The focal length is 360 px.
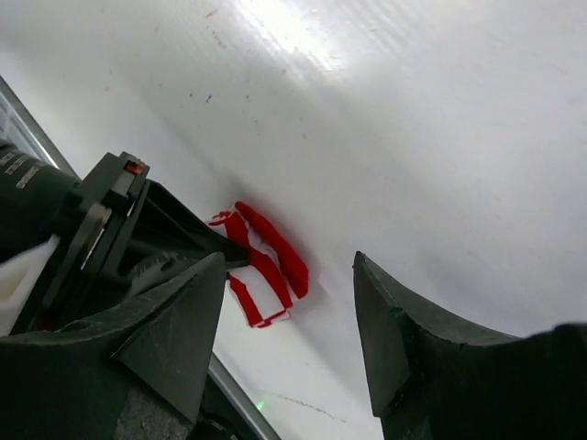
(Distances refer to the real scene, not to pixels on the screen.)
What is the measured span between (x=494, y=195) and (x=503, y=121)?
36mm

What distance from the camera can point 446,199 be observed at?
191 millimetres

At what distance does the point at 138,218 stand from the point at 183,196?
97 mm

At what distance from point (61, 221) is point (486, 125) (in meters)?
0.19

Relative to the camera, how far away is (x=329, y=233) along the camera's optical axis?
0.23 m

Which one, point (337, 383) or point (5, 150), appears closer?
point (5, 150)

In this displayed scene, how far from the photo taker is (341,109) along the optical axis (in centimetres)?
20.2

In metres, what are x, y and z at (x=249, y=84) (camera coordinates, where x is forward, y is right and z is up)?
(0.225, -0.032, 0.083)

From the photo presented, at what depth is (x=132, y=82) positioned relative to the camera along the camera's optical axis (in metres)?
0.27

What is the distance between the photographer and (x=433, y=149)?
0.18 metres

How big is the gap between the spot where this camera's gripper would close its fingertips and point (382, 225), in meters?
0.08

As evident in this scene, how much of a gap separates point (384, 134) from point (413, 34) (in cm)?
4.9

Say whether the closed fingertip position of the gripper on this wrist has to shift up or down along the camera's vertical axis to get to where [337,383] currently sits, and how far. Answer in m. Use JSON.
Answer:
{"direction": "down", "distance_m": 0.108}

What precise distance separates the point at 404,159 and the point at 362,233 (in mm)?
52

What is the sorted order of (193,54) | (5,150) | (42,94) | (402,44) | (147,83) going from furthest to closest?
(42,94), (147,83), (193,54), (402,44), (5,150)

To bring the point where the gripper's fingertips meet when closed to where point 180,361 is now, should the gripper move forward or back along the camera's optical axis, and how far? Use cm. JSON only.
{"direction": "back", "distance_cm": 5.2}

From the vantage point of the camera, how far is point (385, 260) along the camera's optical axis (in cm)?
22.0

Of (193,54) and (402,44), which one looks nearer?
(402,44)

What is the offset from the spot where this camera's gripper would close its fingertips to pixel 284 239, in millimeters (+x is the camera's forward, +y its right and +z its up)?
(101, -6, 4)

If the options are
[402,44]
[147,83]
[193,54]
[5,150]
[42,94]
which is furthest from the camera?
[42,94]

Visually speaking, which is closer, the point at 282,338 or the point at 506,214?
the point at 506,214

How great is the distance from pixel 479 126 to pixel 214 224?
16.9 cm

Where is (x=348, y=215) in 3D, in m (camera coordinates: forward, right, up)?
(0.222, 0.029, 0.001)

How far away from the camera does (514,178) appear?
0.17 meters

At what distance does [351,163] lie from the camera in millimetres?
210

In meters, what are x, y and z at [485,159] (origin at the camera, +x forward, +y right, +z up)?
(0.175, 0.090, 0.028)

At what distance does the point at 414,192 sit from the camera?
0.648ft
